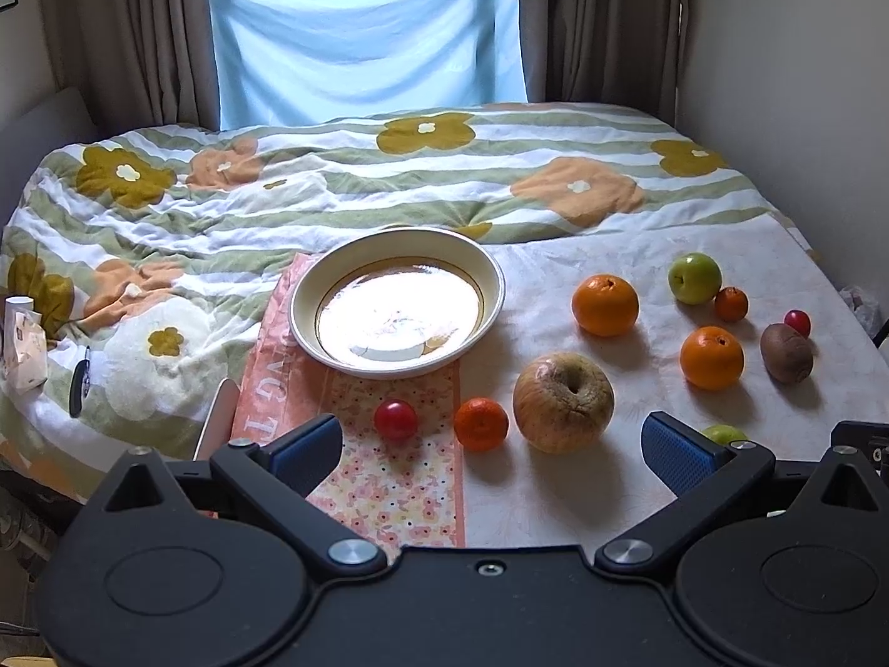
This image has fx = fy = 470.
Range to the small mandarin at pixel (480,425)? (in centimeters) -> 32.1 centimeters
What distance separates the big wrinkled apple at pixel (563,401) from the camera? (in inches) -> 11.7 inches
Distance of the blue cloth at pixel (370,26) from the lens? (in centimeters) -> 135.8 centimeters
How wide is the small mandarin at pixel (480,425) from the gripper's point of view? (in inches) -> 1.5 inches
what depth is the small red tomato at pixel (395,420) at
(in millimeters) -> 330 millimeters
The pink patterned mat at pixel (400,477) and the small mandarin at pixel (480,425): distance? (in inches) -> 2.8 inches
